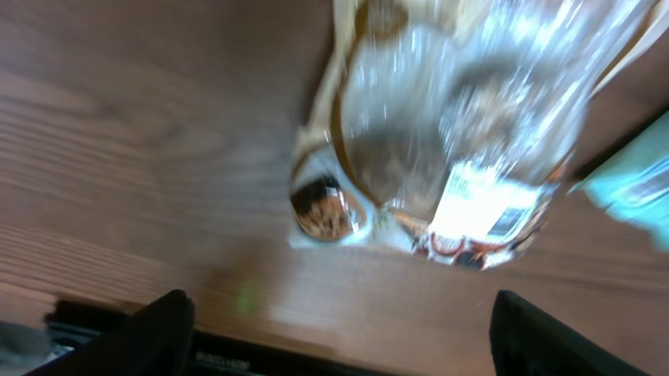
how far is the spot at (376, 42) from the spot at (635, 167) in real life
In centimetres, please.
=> 13.9 centimetres
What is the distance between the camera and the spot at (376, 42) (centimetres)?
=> 14.4 centimetres
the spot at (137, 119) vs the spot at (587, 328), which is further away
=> The spot at (587, 328)
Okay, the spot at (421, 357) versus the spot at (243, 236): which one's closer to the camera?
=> The spot at (243, 236)
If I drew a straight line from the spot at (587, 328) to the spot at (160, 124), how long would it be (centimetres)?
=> 33.2 centimetres
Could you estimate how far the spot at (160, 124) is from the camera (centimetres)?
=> 18.5 centimetres
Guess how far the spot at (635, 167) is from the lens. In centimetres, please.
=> 16.3 centimetres
